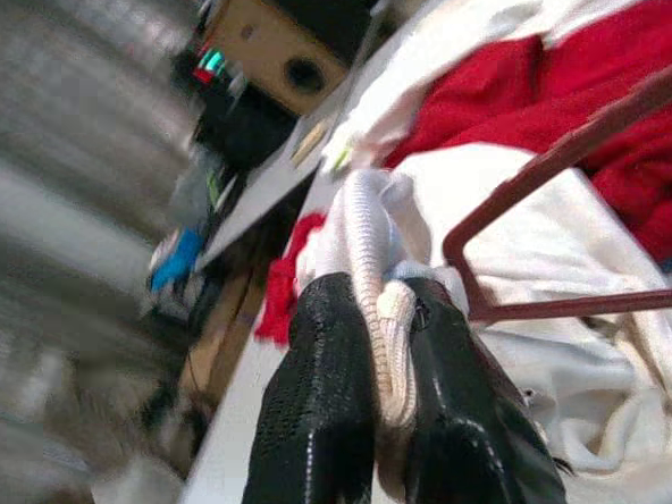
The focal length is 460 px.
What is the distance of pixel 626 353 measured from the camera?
0.20 meters

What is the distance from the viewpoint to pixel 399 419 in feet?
0.21

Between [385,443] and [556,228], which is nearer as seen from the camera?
[385,443]

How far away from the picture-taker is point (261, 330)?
675mm

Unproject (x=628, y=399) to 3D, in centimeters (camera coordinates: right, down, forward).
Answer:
(12.7, 6.4, 19.7)

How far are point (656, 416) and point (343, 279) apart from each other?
0.18 m

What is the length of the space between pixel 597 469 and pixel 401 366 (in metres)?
0.17

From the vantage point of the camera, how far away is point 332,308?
7.1cm

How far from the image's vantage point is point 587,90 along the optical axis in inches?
11.11

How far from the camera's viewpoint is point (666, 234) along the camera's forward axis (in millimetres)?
230

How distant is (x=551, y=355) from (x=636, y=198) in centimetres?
10.4

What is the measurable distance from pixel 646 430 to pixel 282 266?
1.875 feet

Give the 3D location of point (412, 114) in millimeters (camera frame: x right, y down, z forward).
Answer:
(81, -146, 490)

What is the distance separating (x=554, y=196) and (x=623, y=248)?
0.152ft

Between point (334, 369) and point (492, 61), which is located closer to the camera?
point (334, 369)

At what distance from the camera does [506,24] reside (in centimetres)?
40.7

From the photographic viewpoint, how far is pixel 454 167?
0.34 metres

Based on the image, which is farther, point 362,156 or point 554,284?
point 362,156

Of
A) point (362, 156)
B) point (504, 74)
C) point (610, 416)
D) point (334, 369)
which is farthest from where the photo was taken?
point (362, 156)

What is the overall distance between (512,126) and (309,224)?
0.41 m

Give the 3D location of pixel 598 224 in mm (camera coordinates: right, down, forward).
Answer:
(137, -14, 237)

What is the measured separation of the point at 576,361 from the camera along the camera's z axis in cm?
19.2

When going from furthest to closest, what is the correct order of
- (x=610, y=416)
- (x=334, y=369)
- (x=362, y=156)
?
(x=362, y=156)
(x=610, y=416)
(x=334, y=369)
